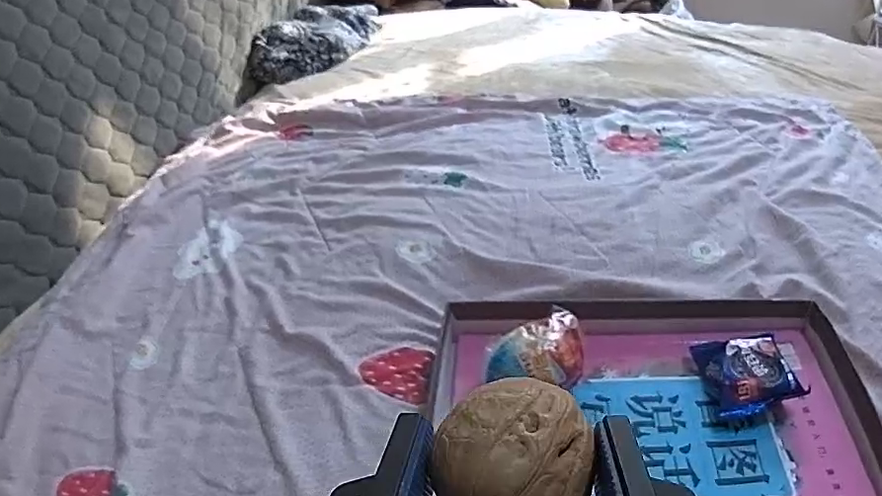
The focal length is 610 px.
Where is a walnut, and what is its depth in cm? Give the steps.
Pixel: (512, 462)
Edge pixels: (430, 452), (592, 472)
Span in pixels = √((592 - 430)² + (472 - 452)²) = 163 px
Actual span ≈ 3.0 cm
Depth = focal length · actual span / span in pixels = 610 · 3.0 / 163 = 11.2 cm
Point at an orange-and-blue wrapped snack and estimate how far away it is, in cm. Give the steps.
Pixel: (541, 349)
Edge pixels: (498, 342), (582, 350)
Span in pixels = √((582 - 498)² + (350 - 342)²) = 84 px
Actual span ≈ 5.8 cm
Depth = focal length · actual span / span in pixels = 610 · 5.8 / 84 = 42.1 cm
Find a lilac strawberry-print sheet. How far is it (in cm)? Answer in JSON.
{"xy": [332, 309], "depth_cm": 49.8}
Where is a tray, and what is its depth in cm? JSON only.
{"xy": [875, 448], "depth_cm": 35.7}
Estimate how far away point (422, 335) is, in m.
0.482
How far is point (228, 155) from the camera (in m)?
0.726
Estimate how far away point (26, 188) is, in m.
0.527
